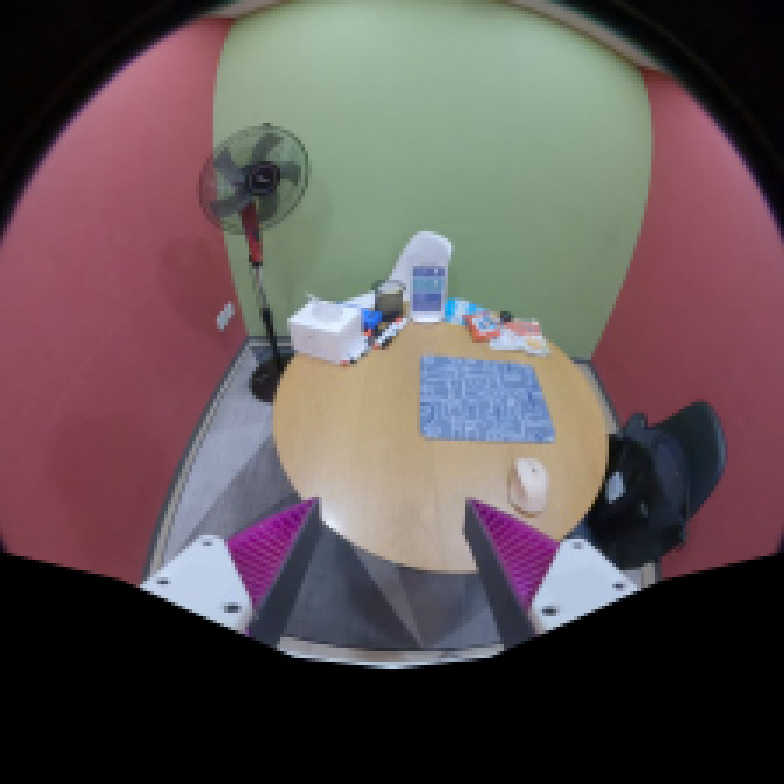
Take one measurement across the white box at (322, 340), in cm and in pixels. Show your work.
True span ≈ 13.6 cm
Edge pixels: (319, 360), (330, 305)
Span in pixels = √((330 - 319)² + (360 - 305)²) = 56 px
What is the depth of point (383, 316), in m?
0.854
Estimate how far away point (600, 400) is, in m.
1.741
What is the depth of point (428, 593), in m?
0.972
